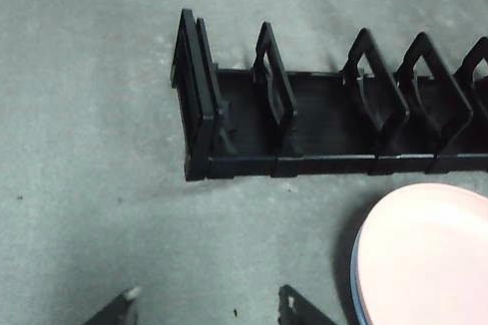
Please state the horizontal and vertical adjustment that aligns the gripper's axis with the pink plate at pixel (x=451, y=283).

The in-plane displacement from the gripper axis to the pink plate at pixel (x=451, y=283) amounts to 7.6 inches right and 4.9 inches down.

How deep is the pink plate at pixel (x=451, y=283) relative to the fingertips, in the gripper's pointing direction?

The remaining forward travel before the fingers are even with the pink plate at pixel (x=451, y=283) is 8.3 inches.

